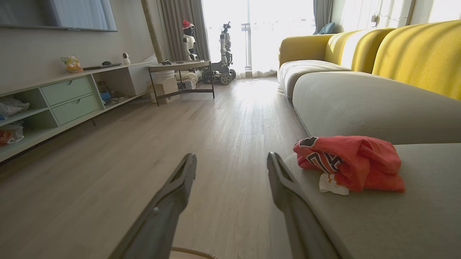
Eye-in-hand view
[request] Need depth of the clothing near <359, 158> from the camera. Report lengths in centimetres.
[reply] 27.4
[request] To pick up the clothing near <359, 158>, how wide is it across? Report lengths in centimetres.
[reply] 8.4
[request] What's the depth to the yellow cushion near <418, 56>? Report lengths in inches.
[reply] 37.1
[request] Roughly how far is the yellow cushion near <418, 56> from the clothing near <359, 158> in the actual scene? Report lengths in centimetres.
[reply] 116.4
